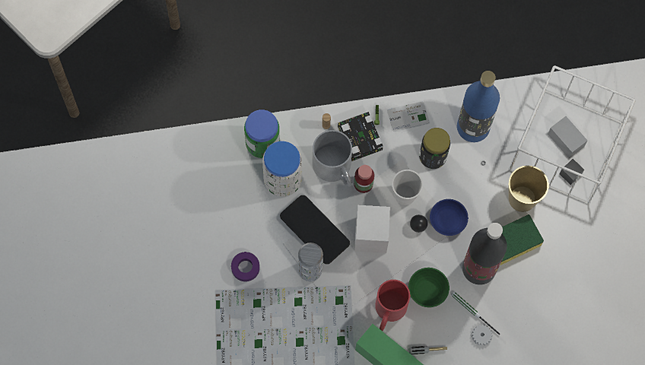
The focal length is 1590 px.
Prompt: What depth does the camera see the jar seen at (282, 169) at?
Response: 3.43 m

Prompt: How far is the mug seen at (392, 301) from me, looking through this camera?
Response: 3.49 m

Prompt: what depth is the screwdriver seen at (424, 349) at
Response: 3.44 m

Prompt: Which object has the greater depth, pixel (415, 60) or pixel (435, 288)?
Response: Pixel (415, 60)

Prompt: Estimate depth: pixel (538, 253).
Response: 3.53 m

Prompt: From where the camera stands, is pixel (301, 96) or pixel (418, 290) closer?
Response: Pixel (418, 290)

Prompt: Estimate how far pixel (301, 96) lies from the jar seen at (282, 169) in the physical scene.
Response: 1.03 m

